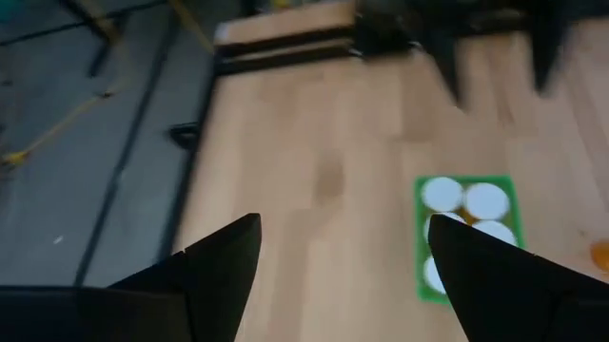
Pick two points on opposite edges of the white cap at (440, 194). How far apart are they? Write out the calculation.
Actual span ≈ 4.6 cm
Edges: (422, 194), (461, 194)
Span in pixels = 461 - 422 = 39 px
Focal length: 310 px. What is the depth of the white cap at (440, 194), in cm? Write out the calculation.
Depth = focal length * actual span / span in pixels = 310 * 4.6 / 39 = 36.6 cm
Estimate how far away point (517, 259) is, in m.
0.068
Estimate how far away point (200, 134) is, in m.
0.621
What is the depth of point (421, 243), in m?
0.413
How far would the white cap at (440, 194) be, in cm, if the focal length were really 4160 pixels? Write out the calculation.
Depth = focal length * actual span / span in pixels = 4160 * 4.6 / 39 = 490.7 cm
